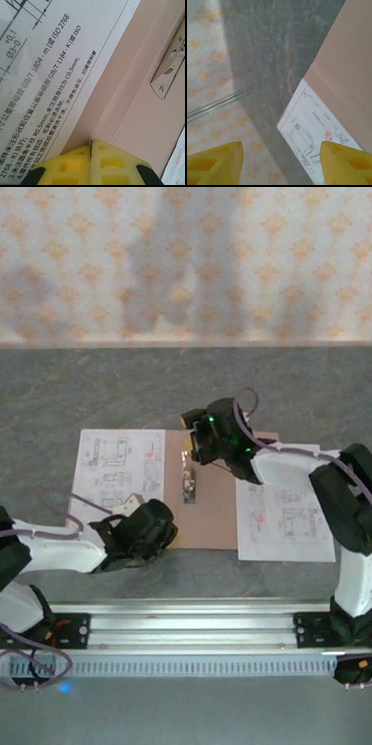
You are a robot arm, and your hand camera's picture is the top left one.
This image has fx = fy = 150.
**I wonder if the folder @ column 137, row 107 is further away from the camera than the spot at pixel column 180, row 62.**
no

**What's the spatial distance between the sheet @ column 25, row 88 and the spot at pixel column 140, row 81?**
about 8.6 centimeters

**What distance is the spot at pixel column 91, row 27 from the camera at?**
about 7.0 centimeters

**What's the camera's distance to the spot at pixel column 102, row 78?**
about 9.0 centimeters

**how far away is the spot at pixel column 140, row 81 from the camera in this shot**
about 11.6 centimeters

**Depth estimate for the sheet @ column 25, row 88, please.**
about 5.8 centimeters

